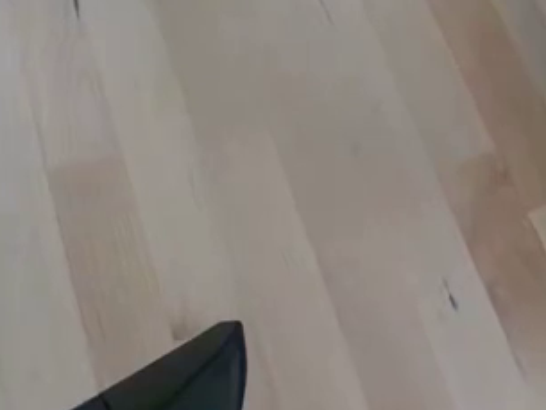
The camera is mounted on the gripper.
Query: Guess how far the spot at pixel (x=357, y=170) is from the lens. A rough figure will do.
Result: ~0.38 metres
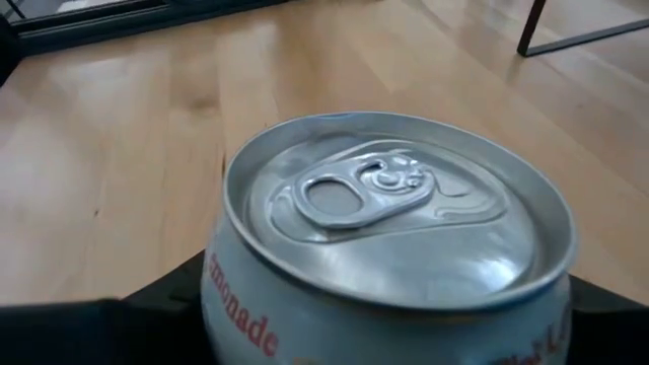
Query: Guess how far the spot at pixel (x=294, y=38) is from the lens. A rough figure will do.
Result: ~0.37 metres
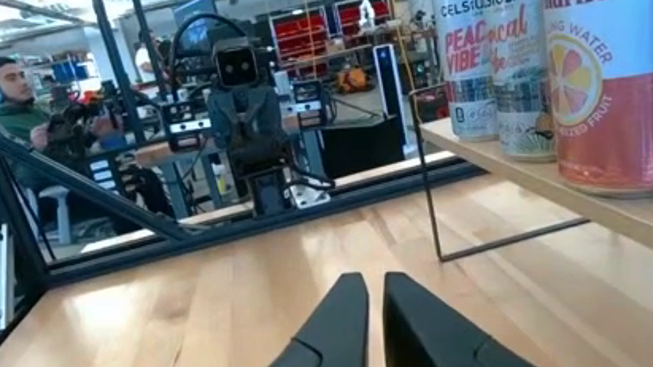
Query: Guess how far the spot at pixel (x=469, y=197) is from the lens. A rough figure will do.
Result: ~0.71 metres
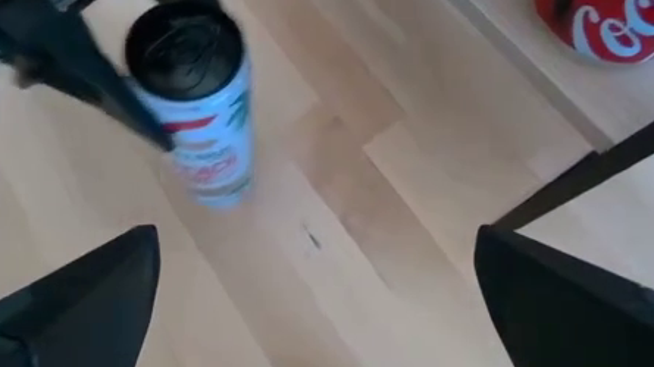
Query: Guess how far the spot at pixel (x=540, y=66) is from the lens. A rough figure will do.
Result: ~0.23 metres
